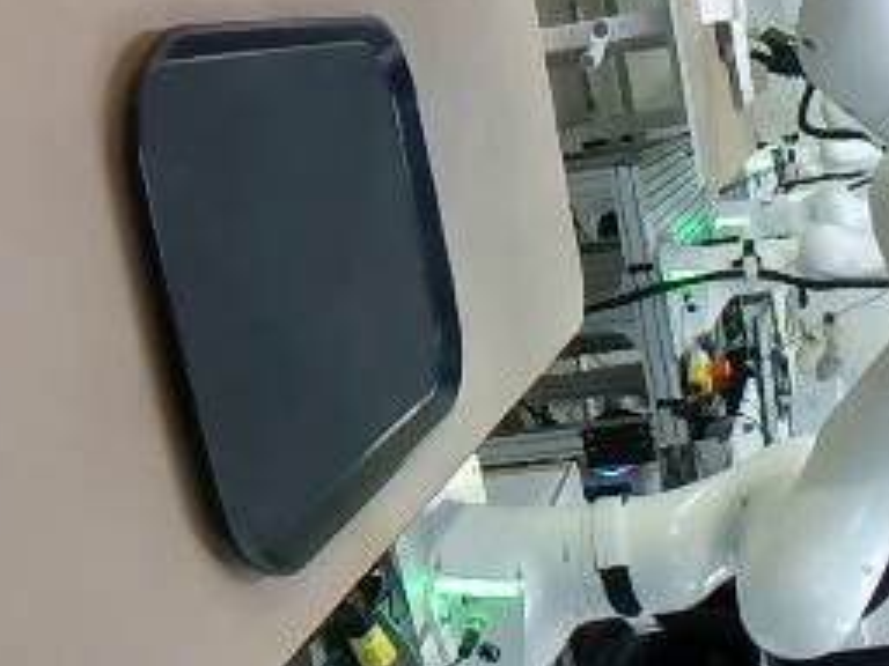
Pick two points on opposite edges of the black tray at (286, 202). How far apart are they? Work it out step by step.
True size ≈ 26.5 cm
Opposite edges: (251, 26), (350, 519)
Size in the image = sqrt((350 - 251)^2 + (519 - 26)^2) = 503 px
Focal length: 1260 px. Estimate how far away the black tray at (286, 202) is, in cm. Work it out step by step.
Distance from the camera = focal length * true size / size in the image = 1260 * 26.5 / 503 = 66.4 cm
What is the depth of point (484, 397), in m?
0.925
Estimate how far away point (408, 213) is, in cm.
81.6
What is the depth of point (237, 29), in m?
0.594
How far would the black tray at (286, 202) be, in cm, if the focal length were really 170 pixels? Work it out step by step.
Distance from the camera = focal length * true size / size in the image = 170 * 26.5 / 503 = 9.0 cm
